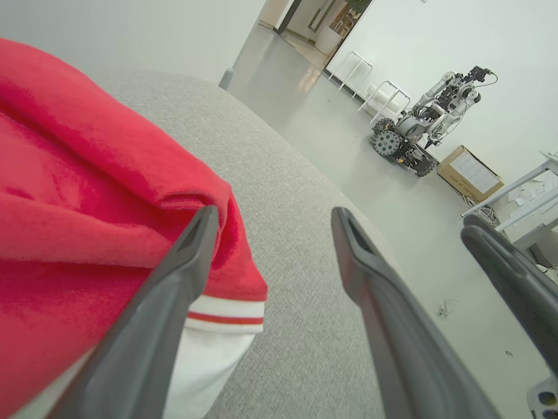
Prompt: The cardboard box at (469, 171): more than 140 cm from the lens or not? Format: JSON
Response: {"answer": true}

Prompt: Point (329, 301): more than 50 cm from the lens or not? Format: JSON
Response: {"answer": false}

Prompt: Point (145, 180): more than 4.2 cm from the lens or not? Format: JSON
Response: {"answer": true}

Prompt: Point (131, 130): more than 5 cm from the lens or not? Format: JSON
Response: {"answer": true}

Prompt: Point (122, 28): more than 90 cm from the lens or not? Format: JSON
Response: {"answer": false}

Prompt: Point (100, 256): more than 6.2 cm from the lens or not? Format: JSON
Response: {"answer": true}

